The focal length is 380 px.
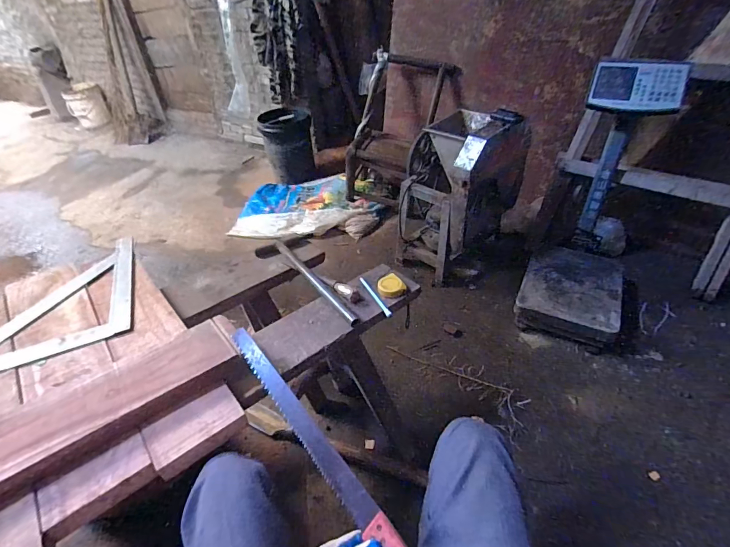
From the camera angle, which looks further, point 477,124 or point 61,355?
point 477,124

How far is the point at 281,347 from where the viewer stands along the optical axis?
0.74 meters

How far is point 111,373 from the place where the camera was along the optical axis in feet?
2.04

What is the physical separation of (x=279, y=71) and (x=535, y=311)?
2.02 m

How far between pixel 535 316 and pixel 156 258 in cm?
172.2

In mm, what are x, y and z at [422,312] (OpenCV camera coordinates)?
(230, 155, 1525)

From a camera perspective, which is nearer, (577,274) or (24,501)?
(24,501)

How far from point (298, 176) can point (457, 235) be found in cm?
127.0

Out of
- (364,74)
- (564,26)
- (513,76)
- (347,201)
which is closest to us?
(564,26)

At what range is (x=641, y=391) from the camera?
1157 millimetres

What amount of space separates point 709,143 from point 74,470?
1968mm

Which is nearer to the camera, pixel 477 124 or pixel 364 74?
pixel 477 124

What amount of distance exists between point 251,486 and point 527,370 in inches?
39.44

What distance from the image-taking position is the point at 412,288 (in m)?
0.89

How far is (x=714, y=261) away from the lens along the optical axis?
138.5cm

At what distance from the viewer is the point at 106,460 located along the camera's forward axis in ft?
1.80

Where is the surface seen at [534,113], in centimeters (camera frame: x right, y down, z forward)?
(75.9, -71.9, 171.2)

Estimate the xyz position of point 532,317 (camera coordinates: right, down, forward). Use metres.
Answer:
(0.571, 0.151, 1.302)

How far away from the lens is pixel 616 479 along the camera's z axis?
3.033 ft

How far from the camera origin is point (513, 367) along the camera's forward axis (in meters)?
1.27

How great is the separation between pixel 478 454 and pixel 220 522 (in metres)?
0.37

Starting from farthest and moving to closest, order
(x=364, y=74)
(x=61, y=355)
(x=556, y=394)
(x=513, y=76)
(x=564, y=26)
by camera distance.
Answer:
(x=364, y=74), (x=513, y=76), (x=564, y=26), (x=556, y=394), (x=61, y=355)

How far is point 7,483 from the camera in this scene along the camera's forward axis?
504mm
